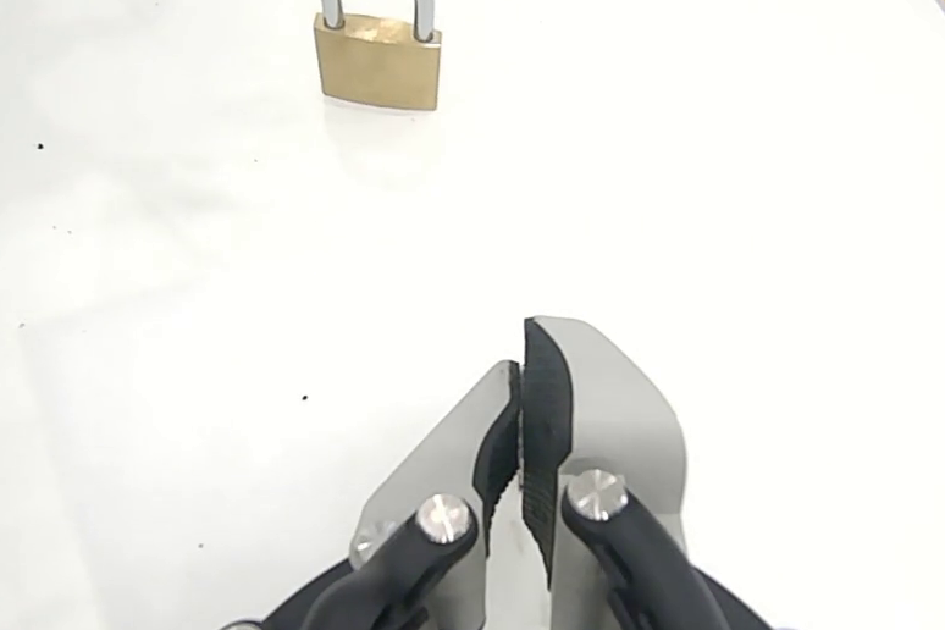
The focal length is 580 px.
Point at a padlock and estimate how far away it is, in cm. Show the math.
Location: (377, 56)
Endpoints: (316, 18), (435, 26)
Apparent span = sqrt((435 - 316)^2 + (26 - 18)^2) = 119 px
Physical span: about 4.2 cm
Depth = focal length * physical span / apparent span = 580 * 4.2 / 119 = 20.5 cm
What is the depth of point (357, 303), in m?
0.192
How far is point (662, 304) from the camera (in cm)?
21.0
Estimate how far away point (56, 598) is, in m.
0.148
